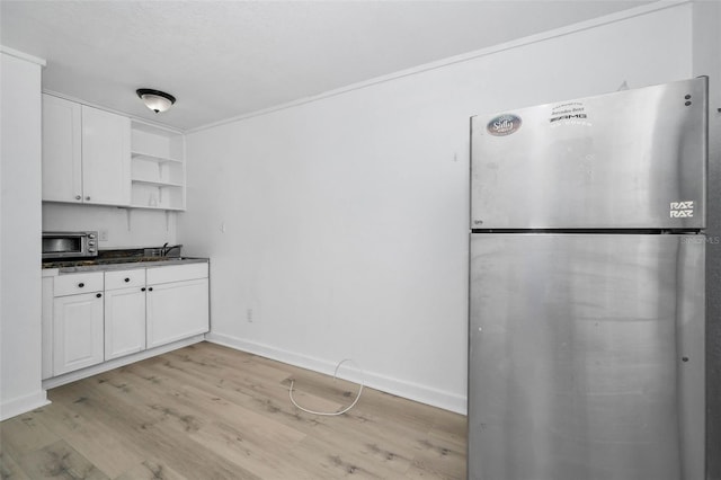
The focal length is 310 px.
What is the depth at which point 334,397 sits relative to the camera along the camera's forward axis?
2.27 meters

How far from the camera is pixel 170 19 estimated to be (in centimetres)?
174

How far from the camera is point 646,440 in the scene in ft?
3.32

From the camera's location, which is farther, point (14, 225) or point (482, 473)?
point (14, 225)

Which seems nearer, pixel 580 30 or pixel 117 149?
pixel 580 30

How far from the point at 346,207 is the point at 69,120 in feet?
8.29

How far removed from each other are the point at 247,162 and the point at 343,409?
95.5 inches

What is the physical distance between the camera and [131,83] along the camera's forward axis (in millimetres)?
2469

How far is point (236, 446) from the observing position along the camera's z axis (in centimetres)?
174

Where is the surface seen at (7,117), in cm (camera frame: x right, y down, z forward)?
(-231, -80, 201)

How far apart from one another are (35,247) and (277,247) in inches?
65.6

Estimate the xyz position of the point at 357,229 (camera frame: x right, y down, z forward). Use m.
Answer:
(-0.02, -0.09, 2.49)

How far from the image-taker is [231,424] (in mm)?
1939

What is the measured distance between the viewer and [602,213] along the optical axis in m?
1.08

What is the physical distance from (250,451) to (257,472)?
18 centimetres

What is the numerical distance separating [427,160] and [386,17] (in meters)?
0.89

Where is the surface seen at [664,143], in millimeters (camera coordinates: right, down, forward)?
(988, -313, 1003)

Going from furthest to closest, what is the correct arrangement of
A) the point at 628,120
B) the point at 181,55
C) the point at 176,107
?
the point at 176,107 > the point at 181,55 > the point at 628,120

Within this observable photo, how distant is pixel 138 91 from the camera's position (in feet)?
8.36

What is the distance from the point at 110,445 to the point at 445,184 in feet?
8.36

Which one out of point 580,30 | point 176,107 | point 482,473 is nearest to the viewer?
point 482,473

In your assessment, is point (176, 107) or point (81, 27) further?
point (176, 107)

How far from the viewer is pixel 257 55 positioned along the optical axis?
2090mm
